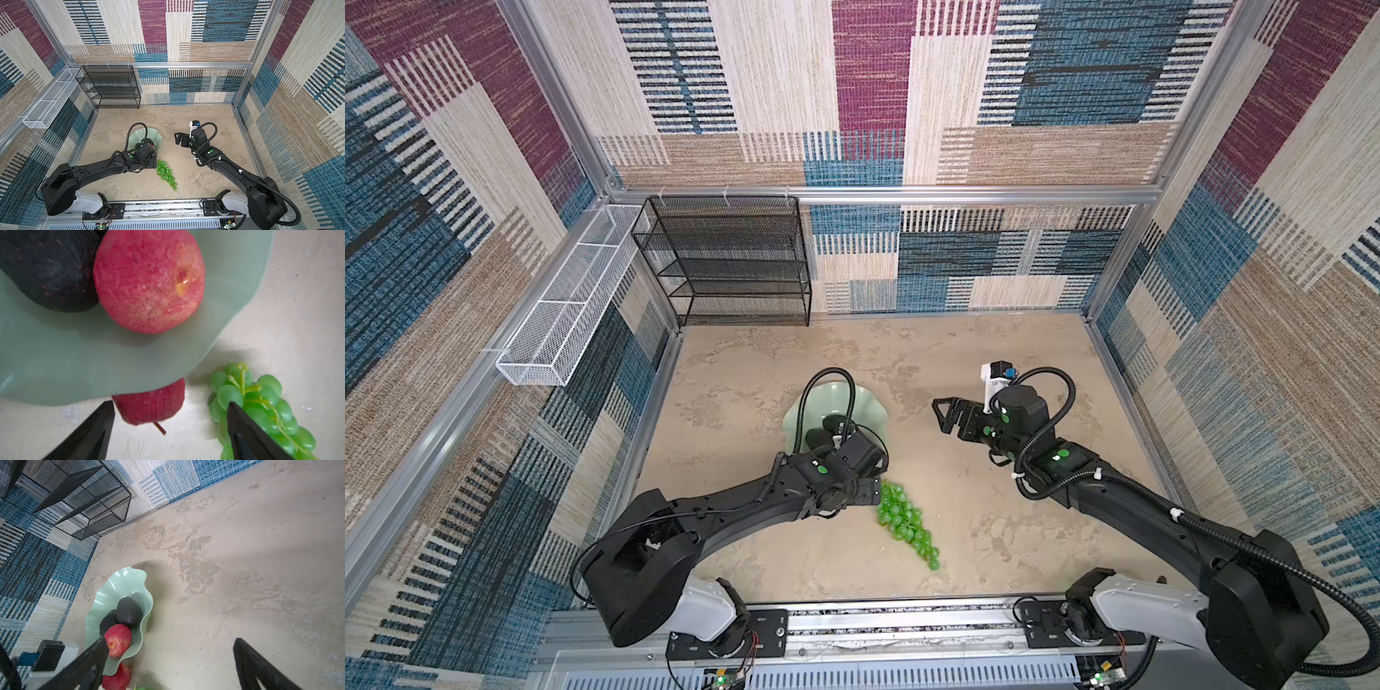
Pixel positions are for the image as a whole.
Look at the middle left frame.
the bowl at pixel (128, 373) z-depth ... 0.08 meters.
claw alignment to the bowl at pixel (128, 373) ... 0.02 meters to the left and 0.03 meters up.
the grapes at pixel (259, 404) lateral offset from jaws ... 0.07 meters to the right.
the loose apple at pixel (149, 409) left-right relation to gripper ... Left.
forward end effector travel left to the grapes at pixel (259, 404) ... 0.01 meters.
